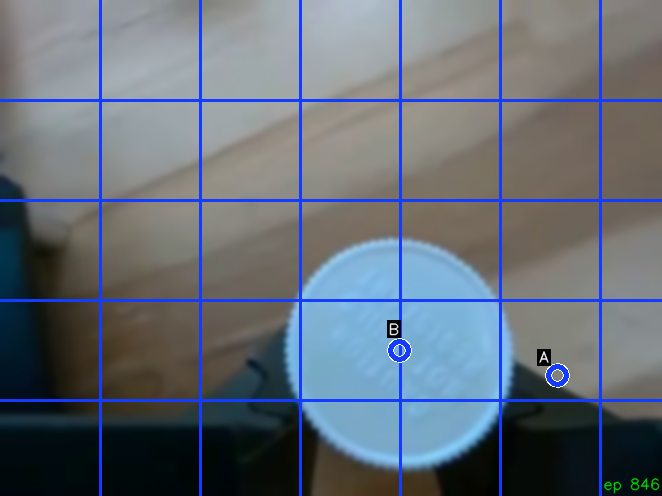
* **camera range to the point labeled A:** 0.11 meters.
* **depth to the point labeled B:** 0.06 meters.
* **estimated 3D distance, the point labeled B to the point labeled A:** 0.07 meters.
